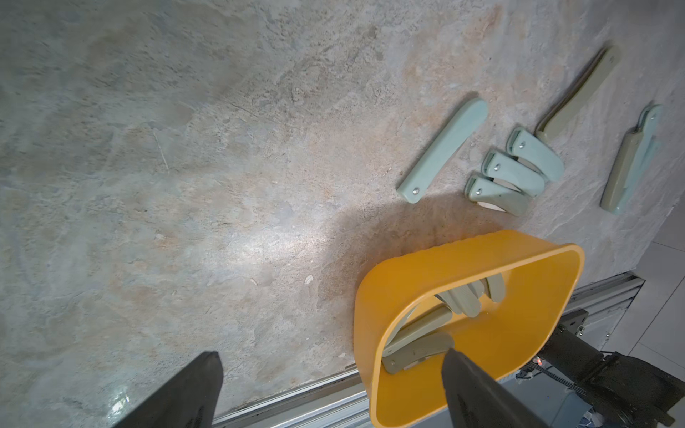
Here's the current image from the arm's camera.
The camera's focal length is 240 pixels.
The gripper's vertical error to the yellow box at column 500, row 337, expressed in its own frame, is 0.169 m down.
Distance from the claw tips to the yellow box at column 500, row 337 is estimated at 0.308 m.
